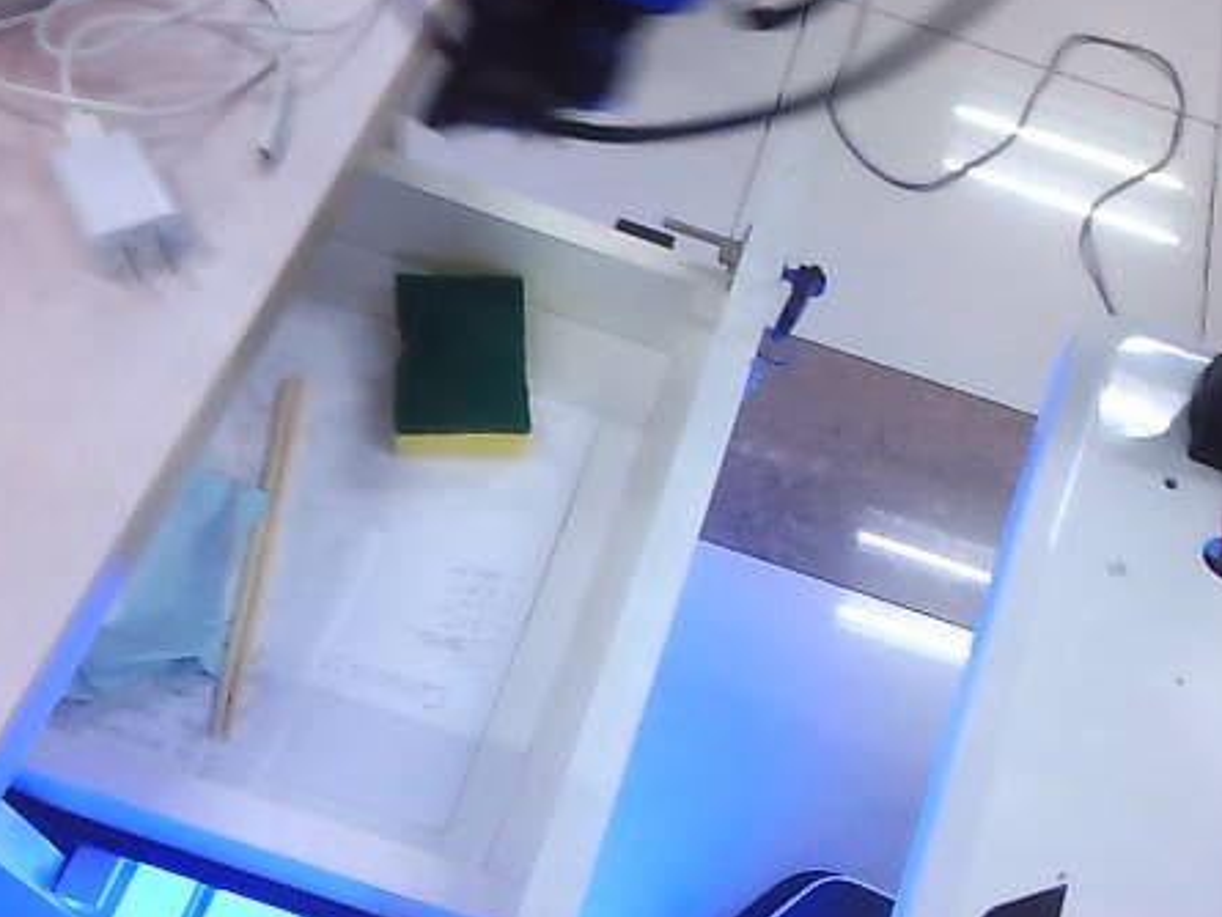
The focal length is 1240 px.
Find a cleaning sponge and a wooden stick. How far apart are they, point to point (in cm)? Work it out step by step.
Cleaning sponge: pixel (465, 361), depth ≈ 67.2 cm
Wooden stick: pixel (262, 550), depth ≈ 61.9 cm
Gap in the image plane ≈ 13.6 cm
Depth gap = 67.2 − 61.9 = 5.3 cm
Total distance = √(gap in the image plane² + depth gap²) = √(13.6² + 5.3²) = 14.6 cm
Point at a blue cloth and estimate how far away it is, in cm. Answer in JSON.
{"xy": [179, 586], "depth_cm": 58.2}
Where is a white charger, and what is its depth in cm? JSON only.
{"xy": [124, 201], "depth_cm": 47.8}
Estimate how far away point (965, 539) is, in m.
1.40
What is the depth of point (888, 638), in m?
1.31
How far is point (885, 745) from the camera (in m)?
1.25
